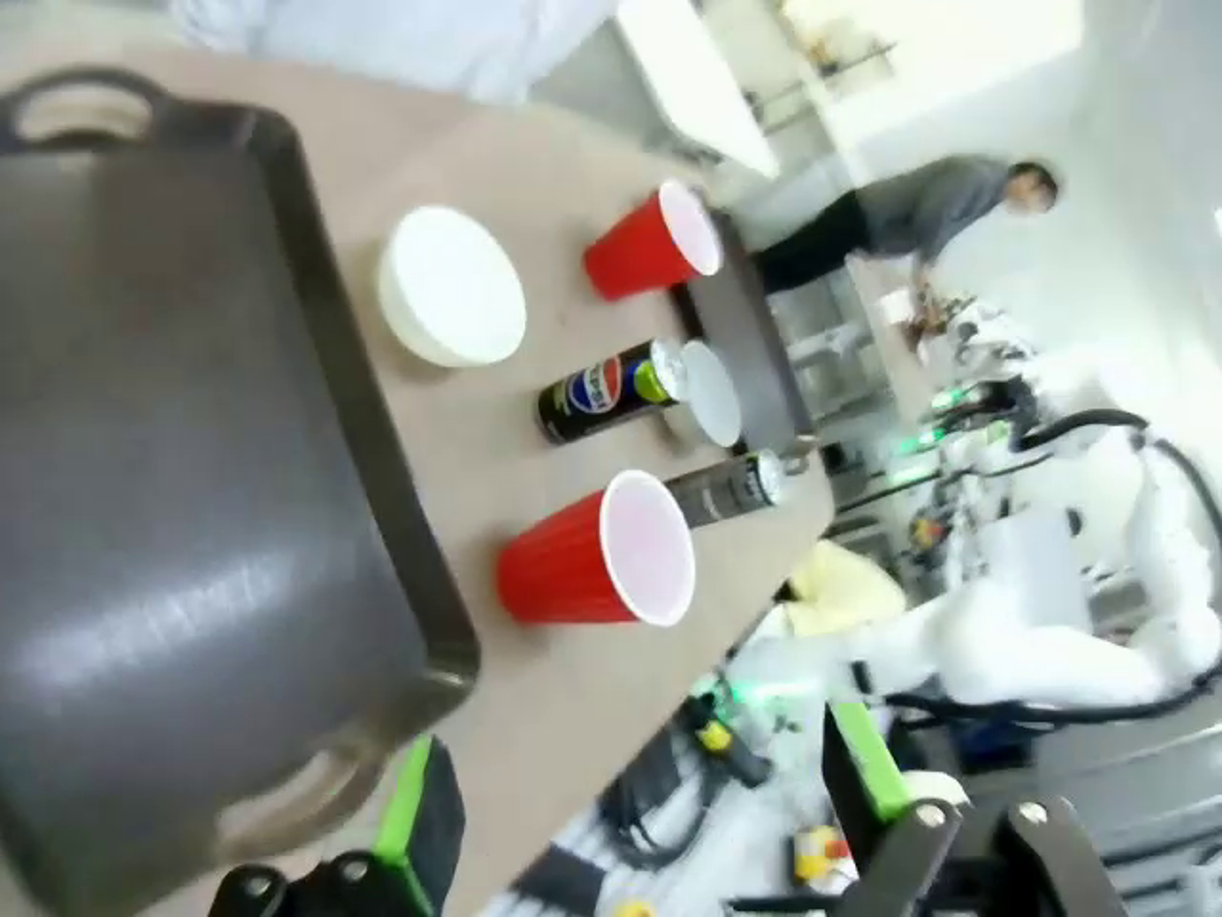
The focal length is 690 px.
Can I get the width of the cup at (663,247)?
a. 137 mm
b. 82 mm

b. 82 mm

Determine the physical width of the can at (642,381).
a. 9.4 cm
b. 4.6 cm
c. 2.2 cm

b. 4.6 cm

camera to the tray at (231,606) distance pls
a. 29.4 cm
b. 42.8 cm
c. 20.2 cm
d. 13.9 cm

a. 29.4 cm

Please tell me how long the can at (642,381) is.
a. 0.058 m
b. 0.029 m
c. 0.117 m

c. 0.117 m

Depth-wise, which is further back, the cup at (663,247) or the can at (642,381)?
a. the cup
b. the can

a. the cup

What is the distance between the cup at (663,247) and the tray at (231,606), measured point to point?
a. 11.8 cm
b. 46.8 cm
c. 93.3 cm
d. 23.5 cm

b. 46.8 cm

